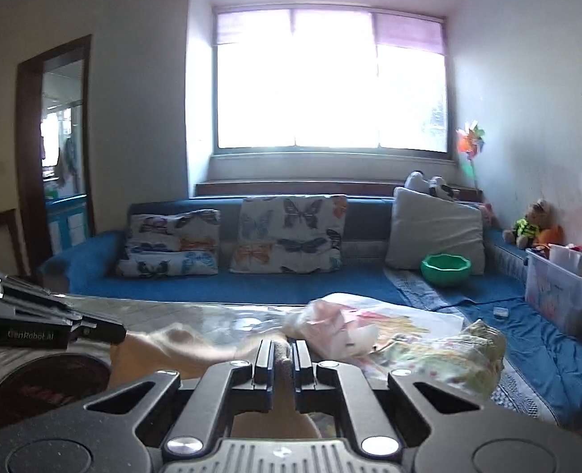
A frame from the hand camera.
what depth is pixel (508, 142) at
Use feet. 5.8 ft
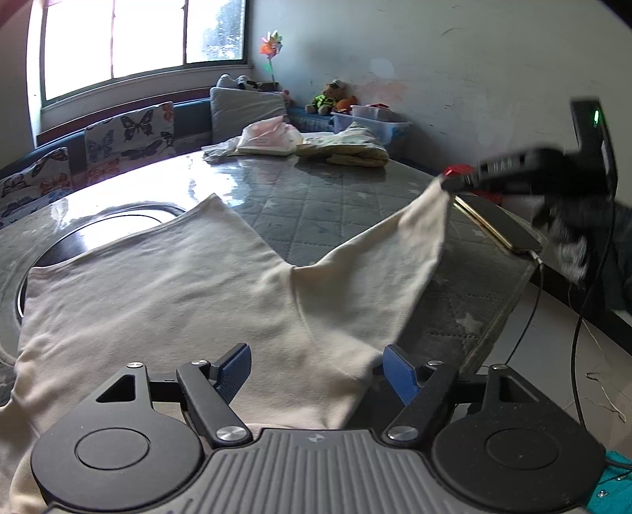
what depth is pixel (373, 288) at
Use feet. 0.8 ft
